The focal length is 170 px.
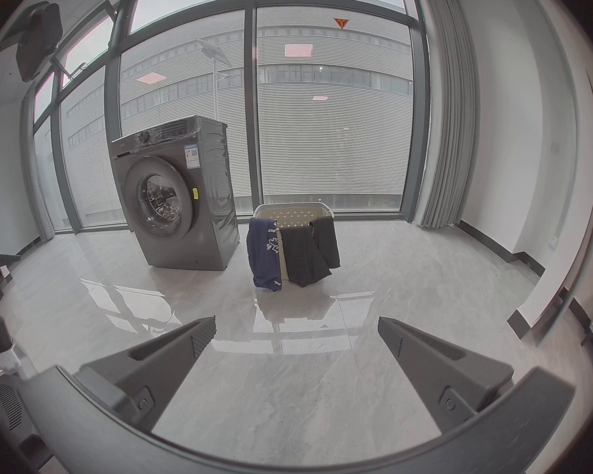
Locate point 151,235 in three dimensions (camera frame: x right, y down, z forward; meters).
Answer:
(-0.865, -0.003, 0.854)

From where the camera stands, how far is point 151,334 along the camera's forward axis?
0.575m

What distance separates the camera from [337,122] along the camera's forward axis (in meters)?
1.295

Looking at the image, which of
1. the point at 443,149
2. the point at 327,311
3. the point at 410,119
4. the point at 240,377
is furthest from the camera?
the point at 410,119

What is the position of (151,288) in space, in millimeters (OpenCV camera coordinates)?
(-845, 310, 820)

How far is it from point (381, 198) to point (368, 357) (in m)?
1.499

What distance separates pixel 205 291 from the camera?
83.9 cm

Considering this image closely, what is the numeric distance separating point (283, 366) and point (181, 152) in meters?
0.969

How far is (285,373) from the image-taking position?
1.669 ft

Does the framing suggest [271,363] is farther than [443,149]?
No

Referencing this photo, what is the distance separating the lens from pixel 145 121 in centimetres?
110.3

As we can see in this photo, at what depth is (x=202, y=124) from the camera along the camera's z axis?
2.118 feet

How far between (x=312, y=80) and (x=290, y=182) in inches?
35.83

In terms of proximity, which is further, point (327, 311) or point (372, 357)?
point (327, 311)

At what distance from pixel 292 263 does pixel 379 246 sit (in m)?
0.743

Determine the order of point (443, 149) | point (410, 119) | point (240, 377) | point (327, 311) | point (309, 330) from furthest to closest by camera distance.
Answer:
point (410, 119), point (443, 149), point (327, 311), point (309, 330), point (240, 377)

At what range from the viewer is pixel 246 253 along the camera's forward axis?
1165 mm

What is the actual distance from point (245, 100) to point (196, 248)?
3.604 feet

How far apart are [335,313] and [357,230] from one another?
89.2 centimetres

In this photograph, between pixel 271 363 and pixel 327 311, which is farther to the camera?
pixel 327 311

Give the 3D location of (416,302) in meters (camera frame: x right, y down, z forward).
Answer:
(0.595, 0.330, 0.746)

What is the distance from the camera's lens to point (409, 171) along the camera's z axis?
1.483 meters

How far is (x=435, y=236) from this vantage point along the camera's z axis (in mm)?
1335
